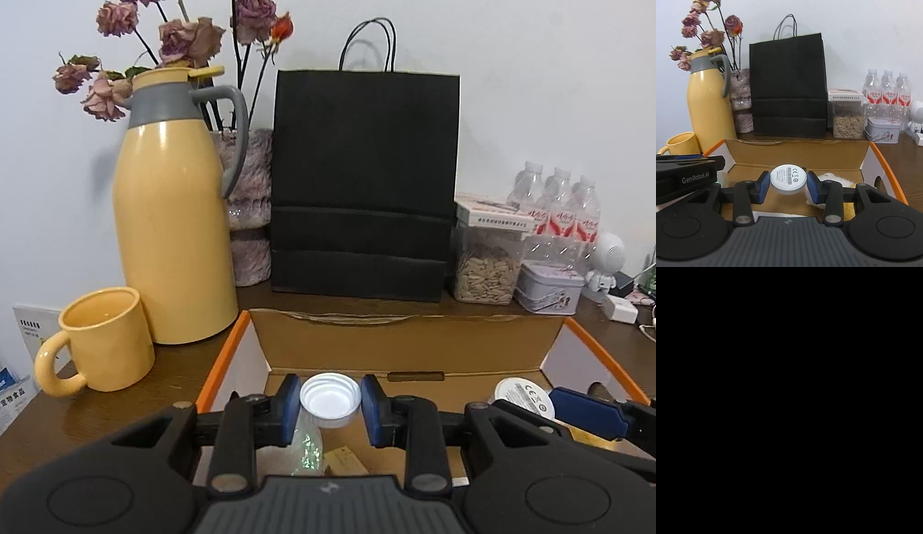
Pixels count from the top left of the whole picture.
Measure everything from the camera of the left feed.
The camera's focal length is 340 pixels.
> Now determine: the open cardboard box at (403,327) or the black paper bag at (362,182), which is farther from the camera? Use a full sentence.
In terms of distance to the camera, between the open cardboard box at (403,327) and the black paper bag at (362,182) the larger belongs to the black paper bag.
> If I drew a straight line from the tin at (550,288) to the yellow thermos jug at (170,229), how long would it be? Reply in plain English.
Straight-line distance, the tin at (550,288) to the yellow thermos jug at (170,229): 50.5 centimeters.
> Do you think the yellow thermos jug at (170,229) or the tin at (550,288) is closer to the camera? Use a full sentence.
The nearer to the camera, of the yellow thermos jug at (170,229) and the tin at (550,288), is the yellow thermos jug.
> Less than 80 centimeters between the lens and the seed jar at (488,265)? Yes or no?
yes
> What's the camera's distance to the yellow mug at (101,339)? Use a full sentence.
The yellow mug at (101,339) appears at a camera distance of 25.9 centimeters.
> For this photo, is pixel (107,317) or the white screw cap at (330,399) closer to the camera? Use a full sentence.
Pixel (107,317) and the white screw cap at (330,399) differ in depth, and the closer of them is the white screw cap at (330,399).
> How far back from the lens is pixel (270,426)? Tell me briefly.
The range from the camera to pixel (270,426) is 9.3 centimeters.
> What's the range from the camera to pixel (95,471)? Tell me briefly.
Pixel (95,471) sits 4.9 centimeters from the camera.
